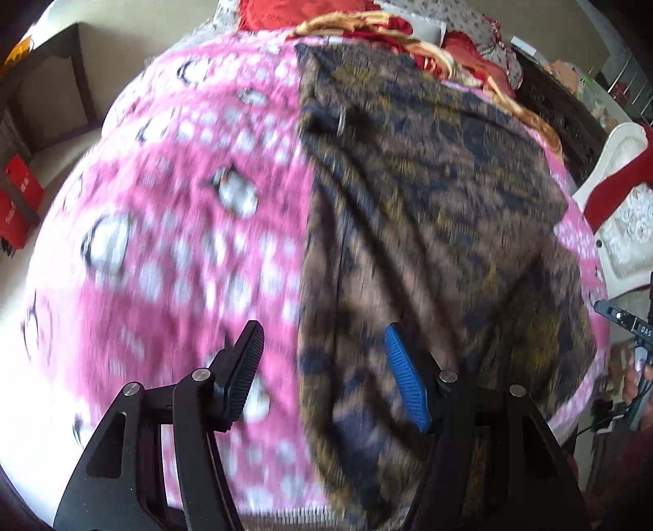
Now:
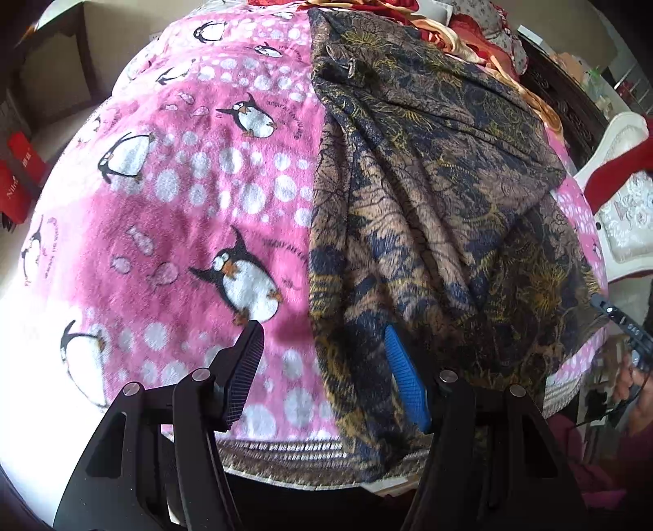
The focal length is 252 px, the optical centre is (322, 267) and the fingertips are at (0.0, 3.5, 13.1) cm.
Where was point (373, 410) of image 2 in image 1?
[361, 487]
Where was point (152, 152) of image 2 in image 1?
[132, 239]
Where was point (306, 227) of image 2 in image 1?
[294, 325]
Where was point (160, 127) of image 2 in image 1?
[138, 207]
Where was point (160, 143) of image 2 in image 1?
[139, 228]
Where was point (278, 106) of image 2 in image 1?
[263, 172]
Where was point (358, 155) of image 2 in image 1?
[348, 236]
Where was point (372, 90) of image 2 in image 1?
[364, 143]
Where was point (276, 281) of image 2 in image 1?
[266, 383]
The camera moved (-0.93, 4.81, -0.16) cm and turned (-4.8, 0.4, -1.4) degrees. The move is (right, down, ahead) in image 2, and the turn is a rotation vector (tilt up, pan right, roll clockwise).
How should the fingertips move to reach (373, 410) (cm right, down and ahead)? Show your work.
Match in image 1: (361, 487)
Lens distortion: too large to triangulate
Depth ~ 12.7 cm
Right of the camera ~ 3.0 cm
Down from the camera ~ 8.3 cm
From the fingertips = (right, down, depth) - fingertips = (3.0, 8.3, 12.7) - (0.0, 3.5, 13.1) = (3.0, 4.8, -0.4) cm
Is that point where the fingertips would close? no
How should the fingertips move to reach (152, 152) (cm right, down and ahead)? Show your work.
Match in image 1: (132, 239)
Lens distortion: too large to triangulate
Depth ~ 13.6 cm
Right of the camera ~ -12.2 cm
Down from the camera ~ -8.3 cm
From the fingertips = (right, down, depth) - fingertips = (-12.2, -8.3, 13.6) - (0.0, 3.5, 13.1) = (-12.2, -11.8, 0.5) cm
Is that point where the fingertips would close? no
